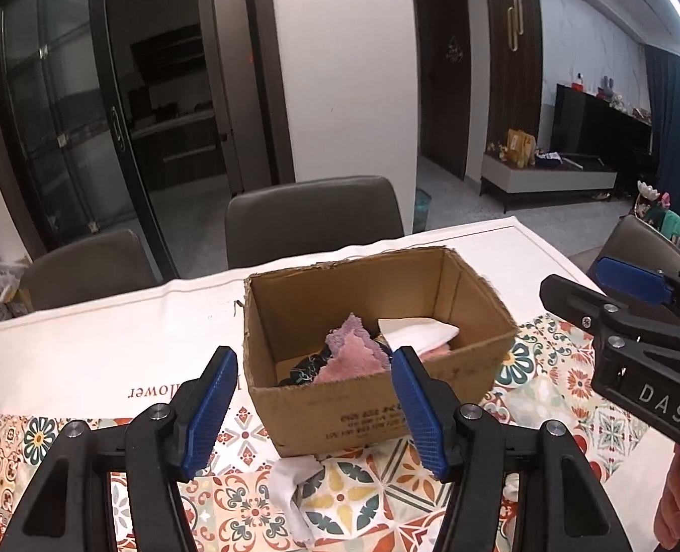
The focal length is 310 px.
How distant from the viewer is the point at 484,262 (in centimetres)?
56.8

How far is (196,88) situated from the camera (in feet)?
8.62

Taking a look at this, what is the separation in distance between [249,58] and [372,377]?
1390 millimetres

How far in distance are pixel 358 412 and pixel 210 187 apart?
10.423 ft

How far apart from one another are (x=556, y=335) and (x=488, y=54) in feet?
8.17

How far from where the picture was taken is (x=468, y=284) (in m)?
0.32

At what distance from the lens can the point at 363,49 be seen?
1.03 m

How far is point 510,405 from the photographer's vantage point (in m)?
0.33

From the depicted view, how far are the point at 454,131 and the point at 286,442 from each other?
10.305ft

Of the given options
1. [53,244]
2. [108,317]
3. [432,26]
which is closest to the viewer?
[108,317]

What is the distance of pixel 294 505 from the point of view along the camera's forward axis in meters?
0.23

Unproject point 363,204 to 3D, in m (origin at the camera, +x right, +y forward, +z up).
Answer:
(0.052, 0.646, 0.151)

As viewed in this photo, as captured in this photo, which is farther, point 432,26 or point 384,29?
point 432,26

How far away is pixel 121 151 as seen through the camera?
1.07 metres

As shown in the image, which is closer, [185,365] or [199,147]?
[185,365]

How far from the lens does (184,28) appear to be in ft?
6.80

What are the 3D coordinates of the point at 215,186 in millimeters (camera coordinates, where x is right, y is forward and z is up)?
(-1287, 2947, 941)
